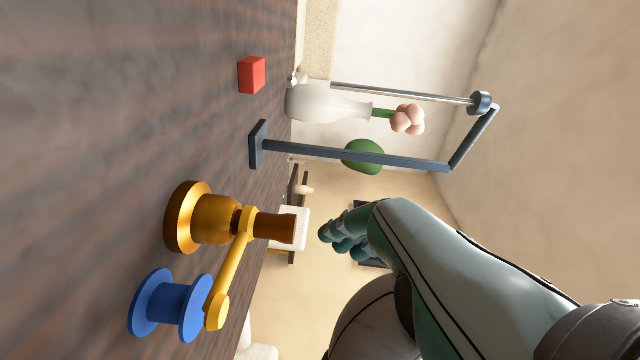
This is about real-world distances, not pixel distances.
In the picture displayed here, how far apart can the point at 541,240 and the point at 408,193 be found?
2.162 metres

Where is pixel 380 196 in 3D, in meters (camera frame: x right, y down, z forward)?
(1.042, 0.284, 4.406)

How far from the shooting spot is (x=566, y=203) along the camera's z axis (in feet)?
7.652

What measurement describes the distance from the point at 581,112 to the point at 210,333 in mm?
3261

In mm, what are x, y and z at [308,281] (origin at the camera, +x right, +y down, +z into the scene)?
(-129, 1136, 2864)

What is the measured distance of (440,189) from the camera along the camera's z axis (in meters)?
4.739

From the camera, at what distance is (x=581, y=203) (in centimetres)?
220.1

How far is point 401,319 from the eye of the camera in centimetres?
8.6

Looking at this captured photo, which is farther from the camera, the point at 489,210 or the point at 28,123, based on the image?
the point at 489,210

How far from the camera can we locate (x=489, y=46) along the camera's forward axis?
379.1 cm

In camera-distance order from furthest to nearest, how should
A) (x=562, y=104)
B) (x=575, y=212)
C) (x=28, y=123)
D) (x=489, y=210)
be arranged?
(x=489, y=210)
(x=562, y=104)
(x=575, y=212)
(x=28, y=123)

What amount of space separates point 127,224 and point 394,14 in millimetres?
4544

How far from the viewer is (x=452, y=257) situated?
0.270ft

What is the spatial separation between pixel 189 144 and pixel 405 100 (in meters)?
4.645

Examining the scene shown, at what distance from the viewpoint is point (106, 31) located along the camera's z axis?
20.7 cm

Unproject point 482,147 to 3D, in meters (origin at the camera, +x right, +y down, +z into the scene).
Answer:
(2.322, -0.464, 3.655)

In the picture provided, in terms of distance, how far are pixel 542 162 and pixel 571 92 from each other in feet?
2.258

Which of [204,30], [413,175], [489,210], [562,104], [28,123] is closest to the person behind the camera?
[28,123]

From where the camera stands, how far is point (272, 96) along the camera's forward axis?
0.850 m

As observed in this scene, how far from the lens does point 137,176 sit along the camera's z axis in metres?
0.263

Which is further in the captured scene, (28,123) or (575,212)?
(575,212)

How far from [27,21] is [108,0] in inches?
2.81

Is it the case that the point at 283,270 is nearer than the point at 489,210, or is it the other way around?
the point at 283,270
